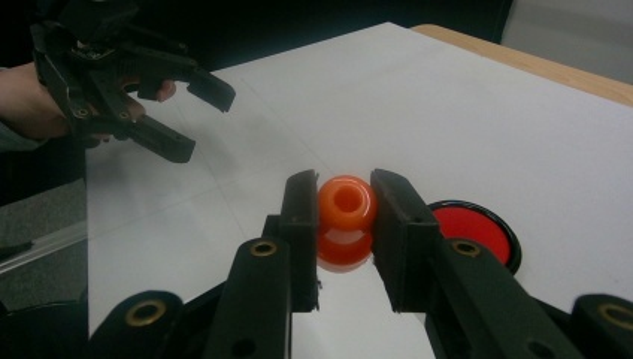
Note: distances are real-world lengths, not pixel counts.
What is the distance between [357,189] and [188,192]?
225 mm

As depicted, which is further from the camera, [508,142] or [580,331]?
[508,142]

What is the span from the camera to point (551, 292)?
19.2 centimetres

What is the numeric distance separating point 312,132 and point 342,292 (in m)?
0.180

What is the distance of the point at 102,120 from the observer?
211mm

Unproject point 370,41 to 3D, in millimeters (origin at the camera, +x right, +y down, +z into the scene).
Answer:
(86, -214, 505)

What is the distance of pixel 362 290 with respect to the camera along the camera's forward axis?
0.203 metres

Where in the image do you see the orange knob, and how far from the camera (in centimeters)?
[344, 204], 9.7 centimeters

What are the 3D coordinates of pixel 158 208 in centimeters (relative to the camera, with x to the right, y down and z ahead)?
(-13.1, 2.5, 27.1)

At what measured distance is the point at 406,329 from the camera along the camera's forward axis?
183mm

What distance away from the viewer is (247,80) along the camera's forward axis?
43.9 cm

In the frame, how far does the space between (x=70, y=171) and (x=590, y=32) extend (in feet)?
6.683

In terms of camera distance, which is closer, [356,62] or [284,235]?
[284,235]

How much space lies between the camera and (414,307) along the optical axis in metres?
0.078

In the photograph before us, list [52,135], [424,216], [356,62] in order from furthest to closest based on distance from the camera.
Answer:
1. [356,62]
2. [52,135]
3. [424,216]

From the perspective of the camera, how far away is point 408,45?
48.2 centimetres

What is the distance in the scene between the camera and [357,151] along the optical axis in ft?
1.008

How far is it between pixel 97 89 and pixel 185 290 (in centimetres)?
14.7
